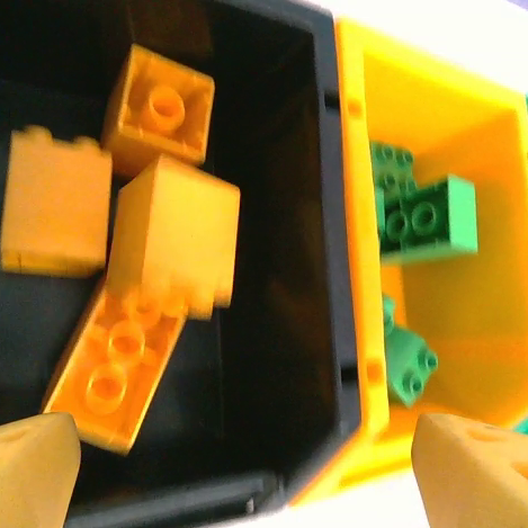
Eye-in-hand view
Question: If you counted objects on each side of the photo's vertical midline, which side's count, left or right, would leave out the orange-yellow bin at <482, 309>?
Options: left | right
Answer: left

Question: If the photo is rotated 180 degrees, on which side of the yellow-orange lego at <54, 222> does the orange-yellow lego at <177, 214> appear, left or right?
Options: right | left
Answer: left

Question: Reading the picture like a line of English text, which of the orange-yellow lego at <177, 214> or the yellow-orange lego at <54, 222> would you reach last?
Options: the yellow-orange lego | the orange-yellow lego
Answer: the orange-yellow lego

